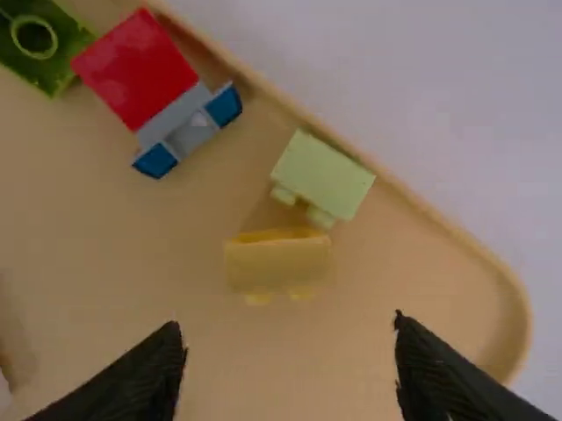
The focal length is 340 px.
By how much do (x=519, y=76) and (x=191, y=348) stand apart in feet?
0.632

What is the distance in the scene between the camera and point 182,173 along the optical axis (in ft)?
0.482

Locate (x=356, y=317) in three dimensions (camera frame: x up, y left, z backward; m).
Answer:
(-0.046, -0.030, -0.152)

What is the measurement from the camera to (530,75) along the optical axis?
0.157 m

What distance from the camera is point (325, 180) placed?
11.9 centimetres

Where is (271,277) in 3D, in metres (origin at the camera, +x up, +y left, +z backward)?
(-0.021, 0.006, -0.114)

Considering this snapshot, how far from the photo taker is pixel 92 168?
5.72 inches

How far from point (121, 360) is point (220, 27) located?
0.138 m

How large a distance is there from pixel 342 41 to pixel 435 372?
13.7 cm

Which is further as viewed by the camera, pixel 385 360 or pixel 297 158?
pixel 385 360

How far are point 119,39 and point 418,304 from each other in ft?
0.517

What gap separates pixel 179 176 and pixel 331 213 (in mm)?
69

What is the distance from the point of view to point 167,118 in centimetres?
12.7

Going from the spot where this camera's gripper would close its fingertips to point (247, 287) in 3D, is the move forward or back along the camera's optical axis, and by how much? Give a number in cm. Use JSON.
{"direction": "forward", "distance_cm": 1.9}

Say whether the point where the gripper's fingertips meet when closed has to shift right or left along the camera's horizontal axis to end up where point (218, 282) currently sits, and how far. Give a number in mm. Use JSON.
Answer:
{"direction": "left", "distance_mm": 31}

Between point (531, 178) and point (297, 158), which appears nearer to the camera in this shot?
point (297, 158)

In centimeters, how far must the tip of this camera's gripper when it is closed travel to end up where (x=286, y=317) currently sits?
5.7

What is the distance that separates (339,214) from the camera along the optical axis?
12.0cm

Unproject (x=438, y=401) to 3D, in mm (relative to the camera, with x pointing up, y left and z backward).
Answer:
(-39, -31, -70)

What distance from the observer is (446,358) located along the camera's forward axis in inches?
2.72

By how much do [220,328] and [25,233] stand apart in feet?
0.303

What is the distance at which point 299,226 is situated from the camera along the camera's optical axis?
0.490 ft

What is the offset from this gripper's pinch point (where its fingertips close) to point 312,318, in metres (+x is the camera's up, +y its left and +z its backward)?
(-0.012, -0.010, -0.056)

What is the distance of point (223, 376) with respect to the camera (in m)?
0.150

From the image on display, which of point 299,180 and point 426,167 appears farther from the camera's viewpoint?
point 426,167
